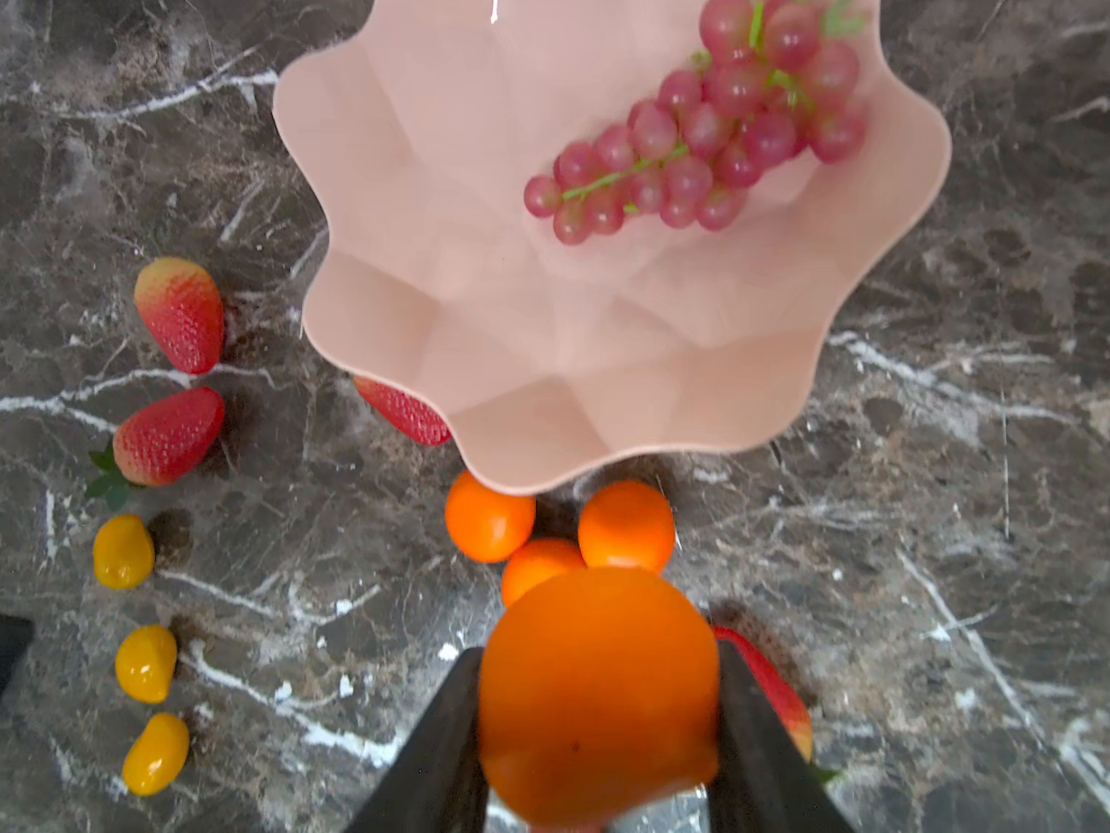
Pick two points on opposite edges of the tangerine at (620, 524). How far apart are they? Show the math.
True span: about 4.1 cm
Edges: (580, 520), (674, 530)
Apparent span = sqrt((674 - 580)^2 + (530 - 520)^2) = 95 px
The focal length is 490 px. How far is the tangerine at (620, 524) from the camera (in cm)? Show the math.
Depth = focal length * true span / apparent span = 490 * 4.1 / 95 = 21.1 cm
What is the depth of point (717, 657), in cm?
8.1
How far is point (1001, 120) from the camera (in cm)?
21.7
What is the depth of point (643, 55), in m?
0.228
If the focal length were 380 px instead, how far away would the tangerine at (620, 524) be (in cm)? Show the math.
Depth = focal length * true span / apparent span = 380 * 4.1 / 95 = 16.4 cm
